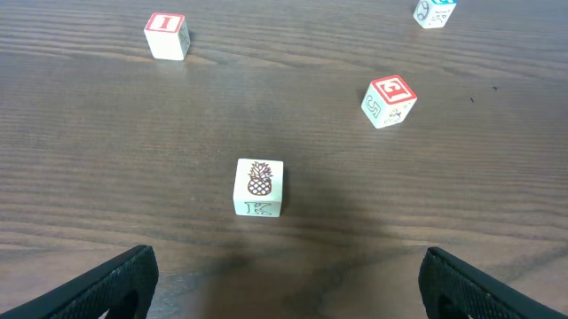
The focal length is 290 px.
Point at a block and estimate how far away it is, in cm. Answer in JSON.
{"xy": [166, 32], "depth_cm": 25.9}
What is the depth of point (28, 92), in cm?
24.8
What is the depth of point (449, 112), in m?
0.274
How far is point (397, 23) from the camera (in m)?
0.349
